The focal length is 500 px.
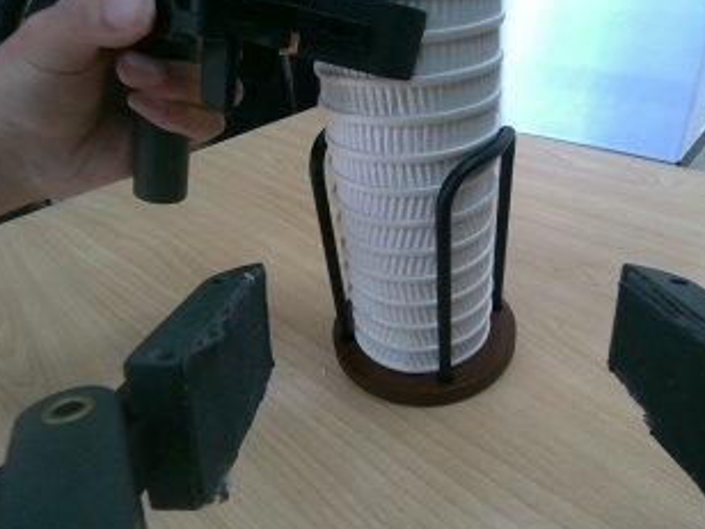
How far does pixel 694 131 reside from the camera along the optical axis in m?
1.60

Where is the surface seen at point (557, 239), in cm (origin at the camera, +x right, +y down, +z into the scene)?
(15.6, -1.9, 36.6)

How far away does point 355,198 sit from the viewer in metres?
0.21

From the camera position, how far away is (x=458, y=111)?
0.18m

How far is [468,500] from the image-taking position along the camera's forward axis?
0.21 m

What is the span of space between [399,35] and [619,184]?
1.130ft

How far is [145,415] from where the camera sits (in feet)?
0.22

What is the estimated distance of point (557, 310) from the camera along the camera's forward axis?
0.991ft

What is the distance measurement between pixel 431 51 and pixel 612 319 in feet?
0.68

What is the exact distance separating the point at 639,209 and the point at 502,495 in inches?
11.11

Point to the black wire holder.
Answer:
(445, 294)

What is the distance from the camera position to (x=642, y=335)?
8.1 centimetres

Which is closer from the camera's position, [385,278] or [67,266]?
[385,278]

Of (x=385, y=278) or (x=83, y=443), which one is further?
(x=385, y=278)

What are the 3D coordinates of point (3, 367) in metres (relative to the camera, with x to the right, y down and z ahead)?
(-0.217, 0.064, 0.329)

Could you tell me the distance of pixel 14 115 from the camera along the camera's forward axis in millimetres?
204

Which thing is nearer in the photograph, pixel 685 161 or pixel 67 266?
pixel 67 266

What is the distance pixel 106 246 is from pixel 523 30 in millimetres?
1723
